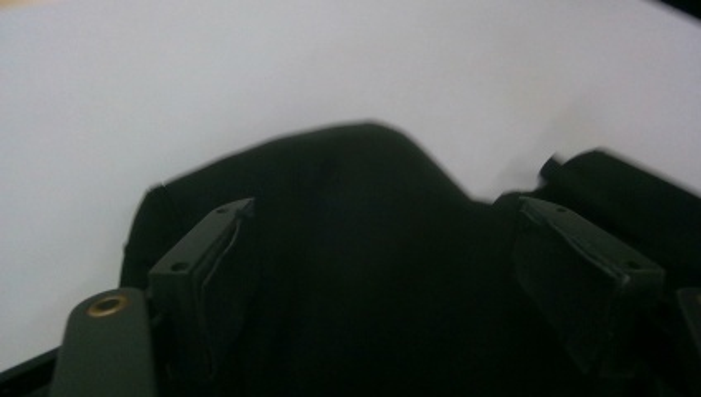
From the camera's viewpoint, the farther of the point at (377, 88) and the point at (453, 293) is the point at (377, 88).
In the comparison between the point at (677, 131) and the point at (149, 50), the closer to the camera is the point at (149, 50).
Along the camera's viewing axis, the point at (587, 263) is 0.071 m out.
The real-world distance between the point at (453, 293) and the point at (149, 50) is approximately 0.227 m.
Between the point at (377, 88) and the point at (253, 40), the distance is 0.092 m.
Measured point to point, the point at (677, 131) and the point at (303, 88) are 0.268 m apart.
